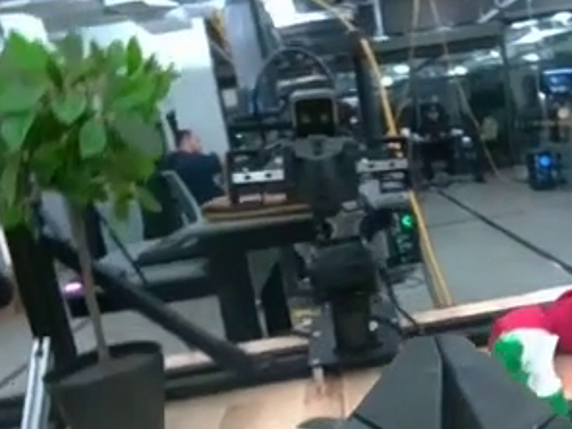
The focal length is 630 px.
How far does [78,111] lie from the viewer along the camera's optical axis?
0.524 meters

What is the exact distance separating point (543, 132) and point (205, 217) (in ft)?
18.165

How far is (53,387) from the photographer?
25.03 inches

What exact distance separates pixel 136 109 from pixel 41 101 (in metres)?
0.073

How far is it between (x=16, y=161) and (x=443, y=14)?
20.280ft

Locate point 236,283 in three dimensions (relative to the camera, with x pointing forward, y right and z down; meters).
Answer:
(1.299, -0.095, 0.142)

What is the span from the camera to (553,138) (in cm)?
603.8

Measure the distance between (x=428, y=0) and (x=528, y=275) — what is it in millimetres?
3362

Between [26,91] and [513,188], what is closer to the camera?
[26,91]

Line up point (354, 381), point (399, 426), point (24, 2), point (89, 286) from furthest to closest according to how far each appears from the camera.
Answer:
1. point (24, 2)
2. point (354, 381)
3. point (89, 286)
4. point (399, 426)

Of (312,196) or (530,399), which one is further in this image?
(312,196)

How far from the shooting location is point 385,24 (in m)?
6.312

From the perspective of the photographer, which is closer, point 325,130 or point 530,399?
point 530,399

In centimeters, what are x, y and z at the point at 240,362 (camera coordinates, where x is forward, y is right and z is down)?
(78.3, -5.4, 18.4)

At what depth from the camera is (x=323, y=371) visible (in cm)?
76.6

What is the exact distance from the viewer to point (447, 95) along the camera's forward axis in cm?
625.1

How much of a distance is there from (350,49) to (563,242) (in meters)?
3.733

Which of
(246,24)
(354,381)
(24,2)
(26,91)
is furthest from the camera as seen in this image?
(24,2)

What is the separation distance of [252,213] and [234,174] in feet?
2.086

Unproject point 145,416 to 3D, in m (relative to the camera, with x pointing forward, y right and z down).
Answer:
(0.657, -0.141, 0.208)

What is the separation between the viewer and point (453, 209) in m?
6.139

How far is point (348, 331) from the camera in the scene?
2.509ft

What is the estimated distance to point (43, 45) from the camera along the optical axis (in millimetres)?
565
